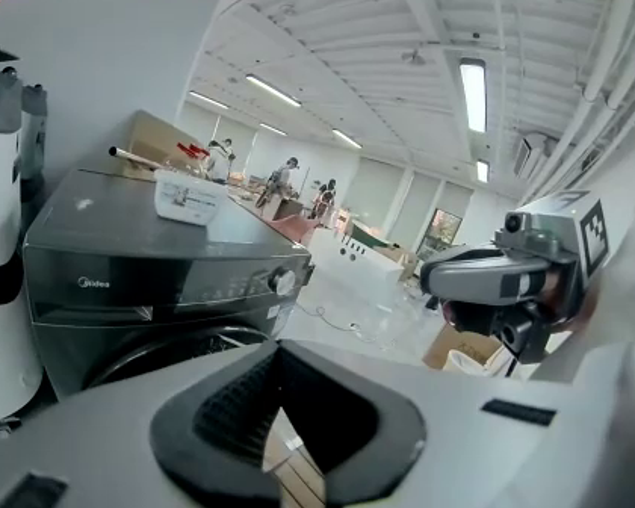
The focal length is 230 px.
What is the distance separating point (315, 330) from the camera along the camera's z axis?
2.24 metres

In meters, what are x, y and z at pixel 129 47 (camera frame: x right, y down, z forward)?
(-1.096, -1.251, 0.757)

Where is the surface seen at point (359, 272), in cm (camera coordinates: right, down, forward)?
(61.0, 27.9, 340.0)

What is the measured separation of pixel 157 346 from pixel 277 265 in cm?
29.7

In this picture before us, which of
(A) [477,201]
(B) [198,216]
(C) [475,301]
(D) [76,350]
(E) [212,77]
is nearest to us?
(C) [475,301]

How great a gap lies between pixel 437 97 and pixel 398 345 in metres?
2.98

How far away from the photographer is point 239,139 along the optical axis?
4.43 meters

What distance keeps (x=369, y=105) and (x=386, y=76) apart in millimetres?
1095

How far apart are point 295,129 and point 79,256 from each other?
17.139 ft

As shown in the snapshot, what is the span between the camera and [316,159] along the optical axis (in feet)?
16.74

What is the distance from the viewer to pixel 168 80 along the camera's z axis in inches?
42.31

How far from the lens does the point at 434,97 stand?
2.37 m

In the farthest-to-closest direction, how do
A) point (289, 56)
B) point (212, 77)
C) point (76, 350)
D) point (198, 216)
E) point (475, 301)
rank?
point (212, 77) > point (289, 56) > point (198, 216) > point (76, 350) > point (475, 301)

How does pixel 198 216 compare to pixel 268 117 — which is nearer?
pixel 198 216

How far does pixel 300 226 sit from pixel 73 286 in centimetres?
301.3

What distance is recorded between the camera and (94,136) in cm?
89.6

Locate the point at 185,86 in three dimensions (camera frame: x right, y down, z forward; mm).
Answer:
(-903, -1185, 1185)

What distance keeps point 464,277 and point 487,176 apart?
4.41 meters

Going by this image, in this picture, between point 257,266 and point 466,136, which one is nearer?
point 257,266

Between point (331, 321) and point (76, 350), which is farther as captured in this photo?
point (331, 321)

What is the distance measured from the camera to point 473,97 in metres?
1.51

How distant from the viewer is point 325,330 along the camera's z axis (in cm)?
232.9

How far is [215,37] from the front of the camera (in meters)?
2.12
